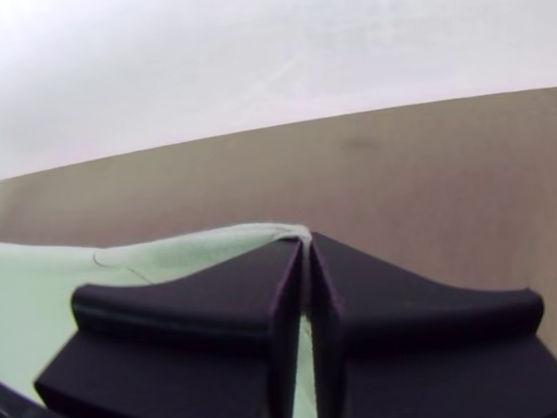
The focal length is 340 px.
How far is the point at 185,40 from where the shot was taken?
0.894 feet

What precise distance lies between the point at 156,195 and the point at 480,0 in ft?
1.16

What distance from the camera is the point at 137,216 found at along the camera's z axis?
0.988 ft

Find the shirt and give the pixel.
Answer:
[34,291]

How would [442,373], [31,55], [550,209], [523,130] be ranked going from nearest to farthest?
[442,373]
[550,209]
[523,130]
[31,55]

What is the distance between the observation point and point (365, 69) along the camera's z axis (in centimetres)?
28.6

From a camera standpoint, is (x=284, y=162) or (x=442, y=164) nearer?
(x=442, y=164)

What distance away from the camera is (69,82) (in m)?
0.31

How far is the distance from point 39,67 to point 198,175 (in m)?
0.24

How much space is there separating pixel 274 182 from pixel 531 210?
7.99 inches

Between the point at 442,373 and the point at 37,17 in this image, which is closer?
the point at 442,373

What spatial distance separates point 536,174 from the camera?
20.3cm

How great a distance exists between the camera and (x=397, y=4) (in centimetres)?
23.2

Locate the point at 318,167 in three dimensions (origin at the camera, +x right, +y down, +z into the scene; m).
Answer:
(0.033, -0.033, 0.271)

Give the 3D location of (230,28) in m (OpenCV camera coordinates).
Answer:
(-0.045, -0.156, 0.262)

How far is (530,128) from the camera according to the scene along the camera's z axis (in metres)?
0.22

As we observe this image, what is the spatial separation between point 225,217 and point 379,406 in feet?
0.80

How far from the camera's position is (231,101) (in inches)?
12.79
